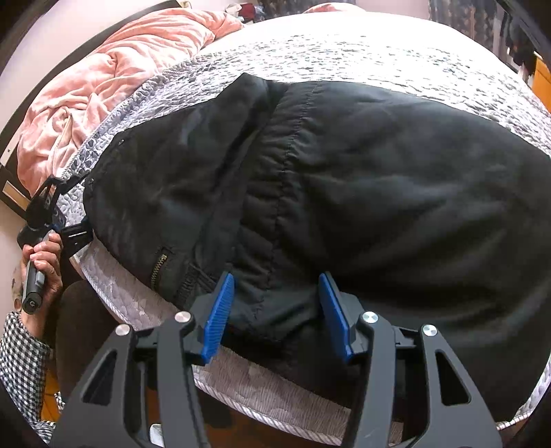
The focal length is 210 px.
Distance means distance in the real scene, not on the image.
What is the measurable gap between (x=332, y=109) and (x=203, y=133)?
12.0cm

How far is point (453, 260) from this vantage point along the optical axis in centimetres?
8.3

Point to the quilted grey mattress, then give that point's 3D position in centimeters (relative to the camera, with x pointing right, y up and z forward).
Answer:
(344,59), at (11.9, 29.7, 27.3)

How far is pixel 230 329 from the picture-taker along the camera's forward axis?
0.375 ft

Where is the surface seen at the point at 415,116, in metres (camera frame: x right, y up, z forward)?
(0.091, 0.073, 0.104)

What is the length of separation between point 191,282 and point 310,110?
0.492 ft

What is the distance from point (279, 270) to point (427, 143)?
0.390 feet

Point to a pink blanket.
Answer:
(114, 72)

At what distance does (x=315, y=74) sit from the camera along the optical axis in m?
0.26

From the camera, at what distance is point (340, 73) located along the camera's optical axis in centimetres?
24.3

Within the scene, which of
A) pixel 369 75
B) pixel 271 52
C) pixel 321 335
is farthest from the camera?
pixel 271 52

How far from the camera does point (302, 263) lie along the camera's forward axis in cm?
11.9

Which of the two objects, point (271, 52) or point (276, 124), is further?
point (271, 52)

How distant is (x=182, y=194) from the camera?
0.17 metres

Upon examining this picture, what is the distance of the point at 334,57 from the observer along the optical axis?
0.931 ft

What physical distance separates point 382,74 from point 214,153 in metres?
0.27

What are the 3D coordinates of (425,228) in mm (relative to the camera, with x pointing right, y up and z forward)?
(76, 0, 90)

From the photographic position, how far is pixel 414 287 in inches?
3.61

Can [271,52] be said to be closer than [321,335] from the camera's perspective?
No
